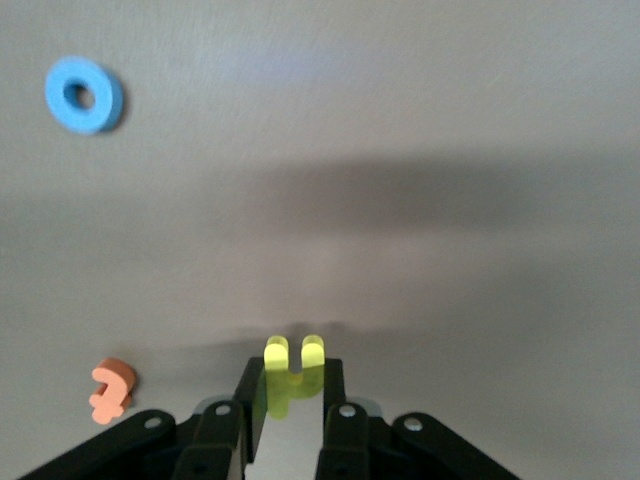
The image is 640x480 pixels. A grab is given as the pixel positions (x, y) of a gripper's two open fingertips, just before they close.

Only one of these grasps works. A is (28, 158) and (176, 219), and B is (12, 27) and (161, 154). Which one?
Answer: B

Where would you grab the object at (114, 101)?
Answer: [[87, 32], [91, 158]]

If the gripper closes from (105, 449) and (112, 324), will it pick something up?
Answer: Yes

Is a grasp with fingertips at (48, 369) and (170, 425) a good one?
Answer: Yes

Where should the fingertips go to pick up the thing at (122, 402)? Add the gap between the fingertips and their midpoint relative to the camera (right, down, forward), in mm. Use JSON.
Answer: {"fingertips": [[48, 406], [180, 371]], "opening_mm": 70, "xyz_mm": [-98, 69, 181]}

